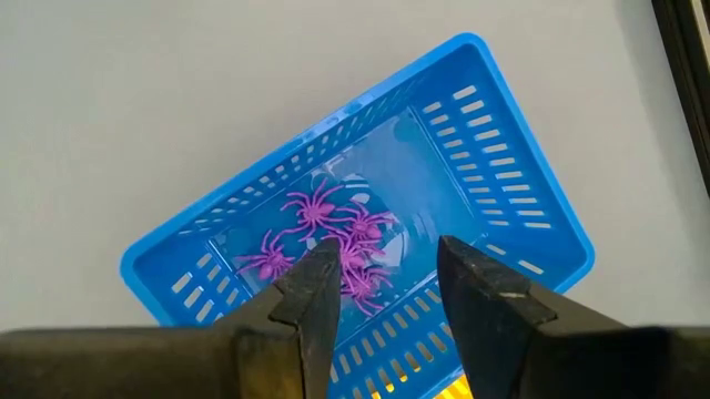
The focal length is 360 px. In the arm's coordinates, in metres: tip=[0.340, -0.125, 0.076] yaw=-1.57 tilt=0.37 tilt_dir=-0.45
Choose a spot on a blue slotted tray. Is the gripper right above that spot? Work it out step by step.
Blue slotted tray: at (521, 200)
Going straight down, the gripper lands at: (346, 230)
Error right in the image: about 0.076 m
Error up in the image: about 0.017 m
Image right, in the arm's axes = (cos(yaw), sin(yaw)) = (cos(-1.57), sin(-1.57)) = (0.001, -1.000)
Image up, in the arm's axes = (-sin(yaw), cos(yaw)) = (1.000, 0.001)
Move = error right * image right + error up * image up = 0.076 * (0.001, -1.000) + 0.017 * (1.000, 0.001) = (0.017, -0.076) m
Target = tip + move = (0.340, -0.125) + (0.017, -0.076) = (0.357, -0.201) m
Distance to move = sqrt(0.017^2 + (-0.076)^2) = 0.078 m
Lined up (within 0.02 m)? 0.078 >= 0.02, so no
